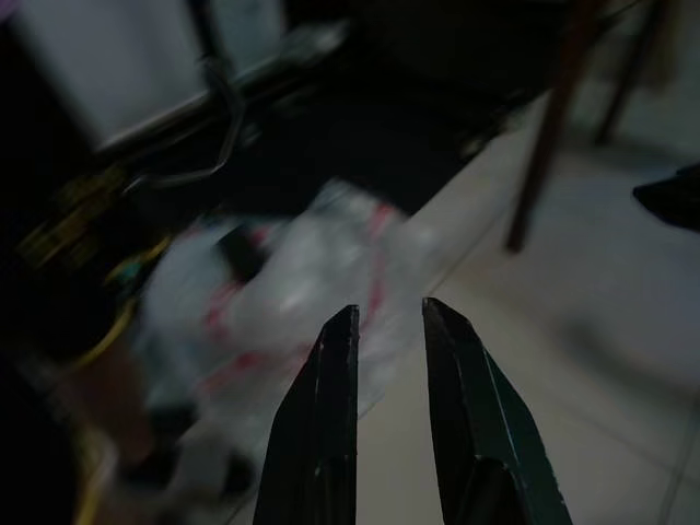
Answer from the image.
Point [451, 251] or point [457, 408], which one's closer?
Point [457, 408]
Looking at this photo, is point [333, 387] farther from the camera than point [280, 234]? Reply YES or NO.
NO
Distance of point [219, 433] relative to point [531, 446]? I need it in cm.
86.1 cm
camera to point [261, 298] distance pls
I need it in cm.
74.5 cm
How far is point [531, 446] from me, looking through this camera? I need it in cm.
6.9 cm
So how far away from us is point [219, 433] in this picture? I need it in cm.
82.6 cm
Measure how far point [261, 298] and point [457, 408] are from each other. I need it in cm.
69.3 cm
